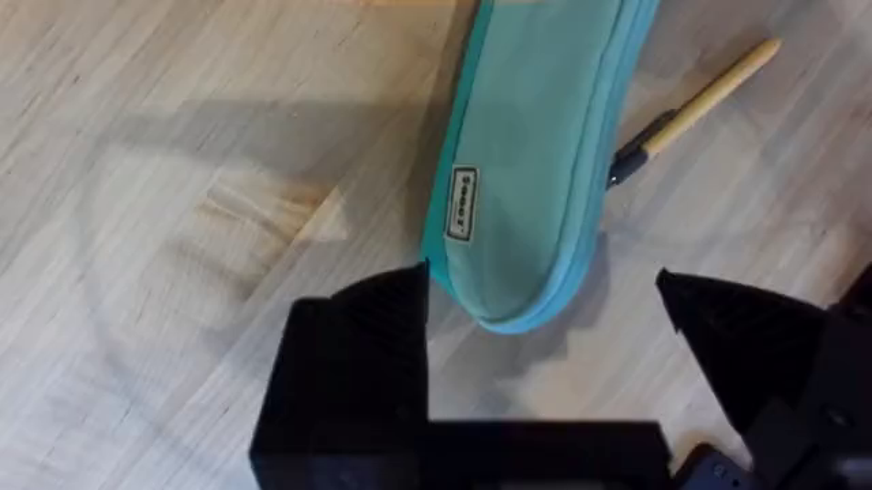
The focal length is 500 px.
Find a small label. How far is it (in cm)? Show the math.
Pixel: (463, 219)
Edge pixels: (458, 239), (465, 166)
Apparent size = √((465 − 458)² + (239 − 166)²) = 73 px
True size ≈ 3.3 cm
Depth = focal length × true size ÷ apparent size = 500 × 3.3 ÷ 73 = 22.6 cm
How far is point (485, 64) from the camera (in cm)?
22.5
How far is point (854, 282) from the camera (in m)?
0.350
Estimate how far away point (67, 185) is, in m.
0.228
